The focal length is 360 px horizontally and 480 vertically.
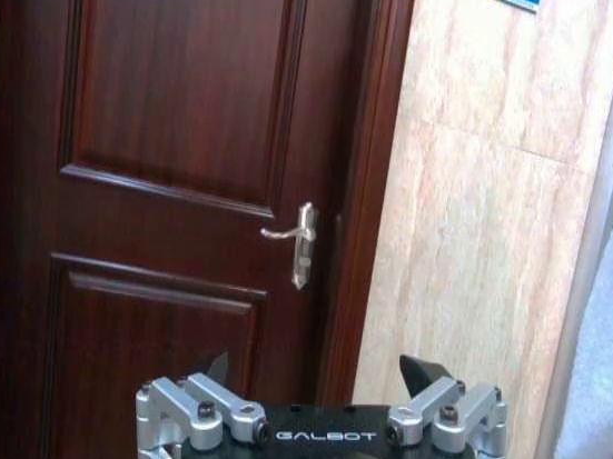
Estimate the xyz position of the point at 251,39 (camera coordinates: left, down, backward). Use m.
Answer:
(0.114, -0.296, -0.757)

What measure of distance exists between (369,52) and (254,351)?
53.7 cm

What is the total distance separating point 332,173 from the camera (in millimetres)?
808

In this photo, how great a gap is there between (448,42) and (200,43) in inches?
20.14

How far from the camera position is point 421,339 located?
795mm

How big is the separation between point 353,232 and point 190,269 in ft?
1.150

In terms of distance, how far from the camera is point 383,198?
0.727 metres

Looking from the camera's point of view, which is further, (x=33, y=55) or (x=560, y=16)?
(x=560, y=16)

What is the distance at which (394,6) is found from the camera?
0.697 meters

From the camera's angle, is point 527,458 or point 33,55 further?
point 527,458

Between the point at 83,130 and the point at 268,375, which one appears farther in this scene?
the point at 268,375

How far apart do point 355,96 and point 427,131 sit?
15.8cm

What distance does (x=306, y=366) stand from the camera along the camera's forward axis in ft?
2.690

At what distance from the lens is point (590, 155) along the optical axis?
836 millimetres

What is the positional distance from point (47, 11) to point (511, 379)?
113.4 cm

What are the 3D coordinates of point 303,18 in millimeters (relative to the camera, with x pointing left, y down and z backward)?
(8, -333, -771)

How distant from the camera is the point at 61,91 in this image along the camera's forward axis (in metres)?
0.704

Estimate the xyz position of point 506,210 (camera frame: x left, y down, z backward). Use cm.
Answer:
(-43.6, -3.1, -80.5)

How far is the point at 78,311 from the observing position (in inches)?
29.38

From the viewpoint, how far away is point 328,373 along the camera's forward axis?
750mm

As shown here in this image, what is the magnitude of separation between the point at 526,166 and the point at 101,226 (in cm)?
91.4
